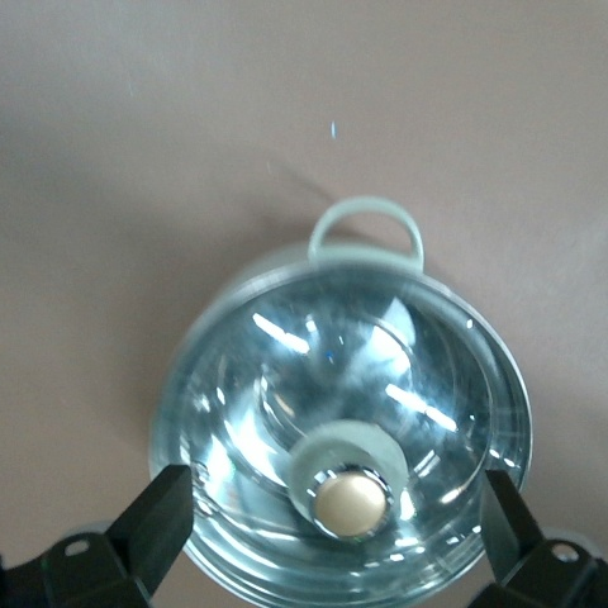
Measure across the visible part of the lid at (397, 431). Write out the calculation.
Physical size ≈ 23.6 cm
Endpoints: (152, 431), (530, 431)
Size in pixels = 530 − 152 = 378 px
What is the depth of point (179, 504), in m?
0.139
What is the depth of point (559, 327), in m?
0.453
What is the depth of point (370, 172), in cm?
40.7
